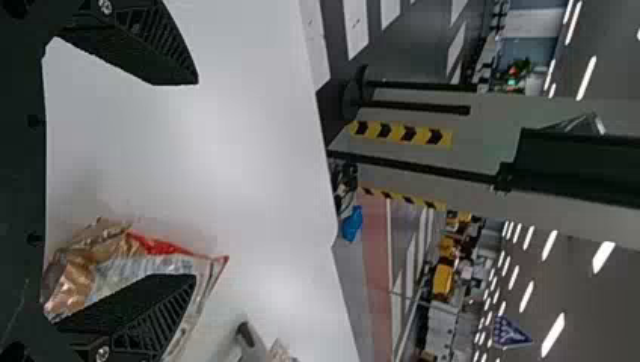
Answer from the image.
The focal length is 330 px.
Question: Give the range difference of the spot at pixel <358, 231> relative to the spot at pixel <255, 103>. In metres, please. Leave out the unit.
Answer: 2.85

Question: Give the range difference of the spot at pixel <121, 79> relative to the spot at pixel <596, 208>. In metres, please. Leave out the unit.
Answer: -1.79

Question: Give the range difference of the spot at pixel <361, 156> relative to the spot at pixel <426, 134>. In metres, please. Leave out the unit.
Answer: -0.60

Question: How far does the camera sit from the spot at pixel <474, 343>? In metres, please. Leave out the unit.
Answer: 9.28

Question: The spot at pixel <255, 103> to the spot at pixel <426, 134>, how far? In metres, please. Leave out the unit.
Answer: 2.11

